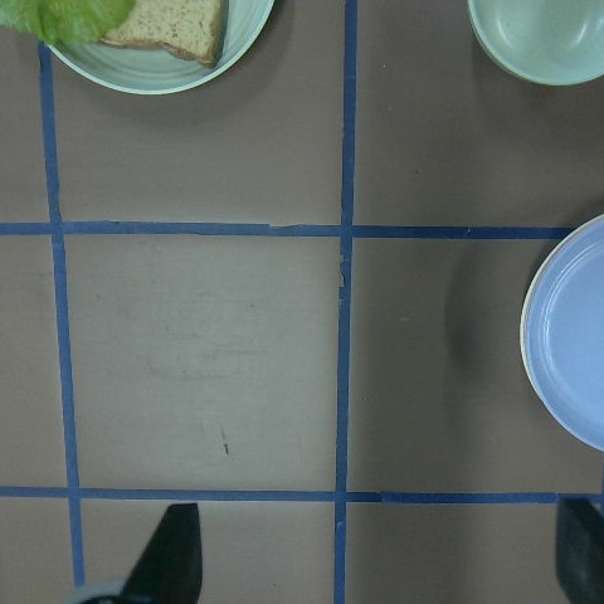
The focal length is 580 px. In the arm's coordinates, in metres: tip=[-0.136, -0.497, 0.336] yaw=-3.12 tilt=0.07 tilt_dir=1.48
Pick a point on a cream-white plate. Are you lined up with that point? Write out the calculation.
Cream-white plate: pixel (137, 72)
Where the gripper would land: (346, 302)
Gap right in the image ≈ -0.165 m
Gap up in the image ≈ 0.188 m
Image right, in the arm's axes = (cos(yaw), sin(yaw)) = (cos(-3.12), sin(-3.12)) = (-1.000, -0.022)
Image up, in the arm's axes = (-sin(yaw), cos(yaw)) = (0.022, -1.000)
Move = gap right × image right + gap up × image up = -0.165 × (-1.000, -0.022) + 0.188 × (0.022, -1.000) = (0.169, -0.184) m
New position = tip + move = (-0.136, -0.497) + (0.169, -0.184) = (0.033, -0.681) m
Length of the move = √(0.169² + (-0.184)²) = 0.250 m
Lined up (within 0.02 m)? 0.250 ≥ 0.02, so no
